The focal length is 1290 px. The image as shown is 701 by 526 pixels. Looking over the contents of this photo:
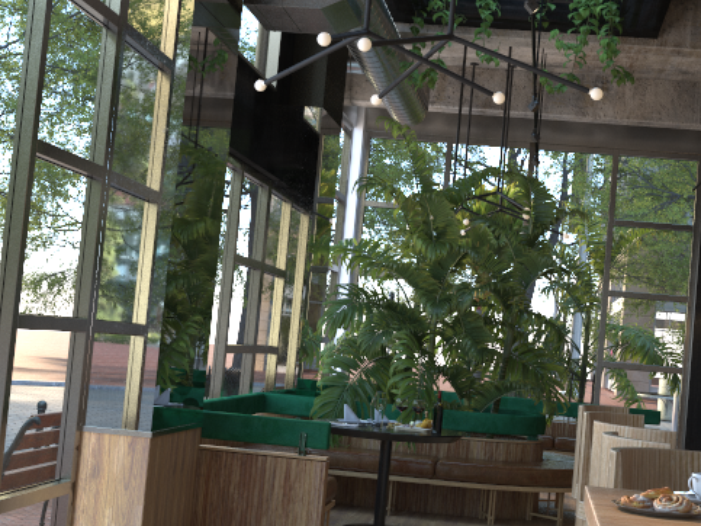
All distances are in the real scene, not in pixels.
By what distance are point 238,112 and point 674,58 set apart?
5.49 metres

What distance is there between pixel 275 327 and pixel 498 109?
4.53 metres

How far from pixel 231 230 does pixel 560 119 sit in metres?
5.58

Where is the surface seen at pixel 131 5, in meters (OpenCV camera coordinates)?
(-1.18, -1.39, 7.04)

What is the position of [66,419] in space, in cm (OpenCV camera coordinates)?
(-149, 82, 686)

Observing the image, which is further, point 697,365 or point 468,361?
point 697,365

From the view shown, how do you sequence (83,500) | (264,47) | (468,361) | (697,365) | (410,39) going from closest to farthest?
(410,39) < (83,500) < (264,47) < (468,361) < (697,365)

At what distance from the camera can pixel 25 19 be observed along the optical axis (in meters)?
5.94

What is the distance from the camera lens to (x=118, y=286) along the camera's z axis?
22.8 ft

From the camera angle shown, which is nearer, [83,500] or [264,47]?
[83,500]

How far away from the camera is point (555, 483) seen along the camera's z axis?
399 inches

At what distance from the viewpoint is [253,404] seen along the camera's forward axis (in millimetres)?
10316

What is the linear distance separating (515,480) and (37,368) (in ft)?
15.5

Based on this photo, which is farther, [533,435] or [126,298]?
[533,435]

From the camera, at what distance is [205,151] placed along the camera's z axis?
7454 millimetres

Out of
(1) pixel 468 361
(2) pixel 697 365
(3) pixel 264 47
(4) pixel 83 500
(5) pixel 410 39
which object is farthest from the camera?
(2) pixel 697 365

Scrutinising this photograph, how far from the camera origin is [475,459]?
1033 centimetres

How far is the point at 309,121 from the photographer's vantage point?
1095cm

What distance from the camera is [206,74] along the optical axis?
735cm

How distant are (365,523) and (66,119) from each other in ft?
13.7

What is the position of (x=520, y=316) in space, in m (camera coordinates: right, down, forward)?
(1.49, 0.46, 11.20)

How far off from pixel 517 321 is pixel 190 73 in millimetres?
5022

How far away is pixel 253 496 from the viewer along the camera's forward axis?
25.5ft
